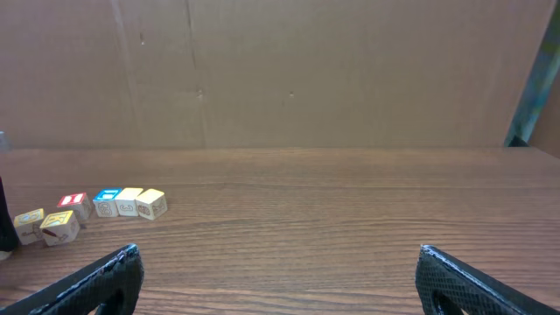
Q1. how far left-right is the wooden block at column 28, row 221 relative to the hand
[inches]
A1. left: 12.6 inches

Q2. Tell me which way, left or right, the TCP should go for the pale block at column 150, row 201.
A2. left

Q3. what is distance of the wooden block at column 28, row 221 to the camera
[inches]
A3. 14.1 inches

Q4. How much does the wrist need to advance for the fingertips to be even with the pale block at column 150, row 201? [inches]
A4. 10.3 inches

